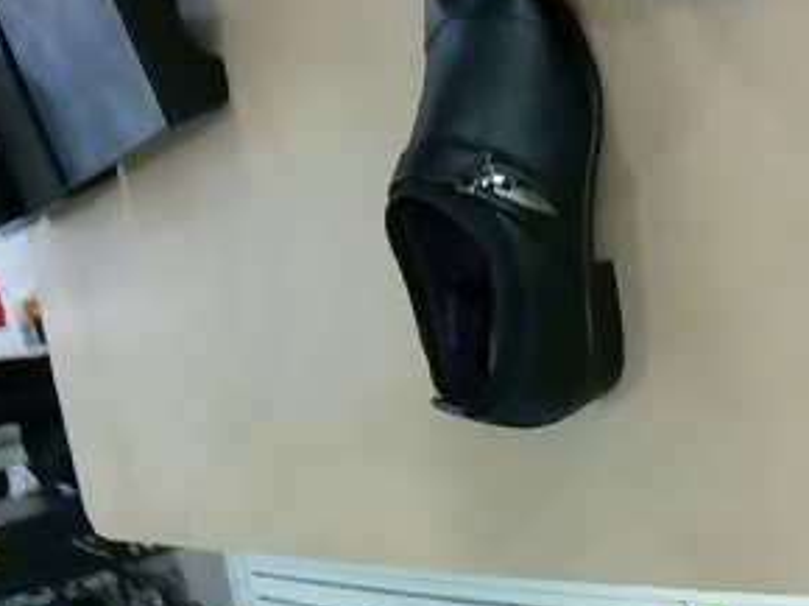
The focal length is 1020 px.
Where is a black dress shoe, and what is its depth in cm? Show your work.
Position in the image: (492, 191)
Edge pixels: (393, 179), (596, 161)
Size in pixels = √((596 − 393)² + (179 − 161)²) = 204 px
Real size ≈ 10.2 cm
Depth = focal length × real size ÷ size in pixels = 1020 × 10.2 ÷ 204 = 51.0 cm
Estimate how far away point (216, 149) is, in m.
0.80
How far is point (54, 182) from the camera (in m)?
0.92
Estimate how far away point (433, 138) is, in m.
0.49
